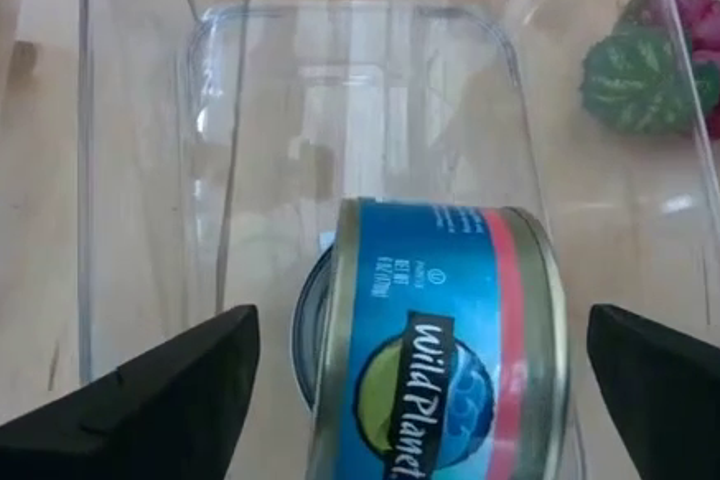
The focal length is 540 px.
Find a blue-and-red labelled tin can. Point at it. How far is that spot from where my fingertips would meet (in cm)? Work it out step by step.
Where the fingertips would meet: pixel (429, 324), depth ≈ 11.0 cm
Blue-and-red labelled tin can: pixel (444, 385), depth ≈ 9.5 cm
Forward = object depth - fingertip depth = 9.5 - 11.0 = -1.5 cm
Right of the fingertips ≈ 0.1 cm
Down from the fingertips ≈ 0.8 cm
Straight-line distance = √(forward² + right² + down²) = √((-1.5)² + 0.1² + 0.8²) = 1.7 cm
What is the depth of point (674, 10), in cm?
21.3
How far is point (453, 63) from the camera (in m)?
0.239
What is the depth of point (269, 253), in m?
0.207
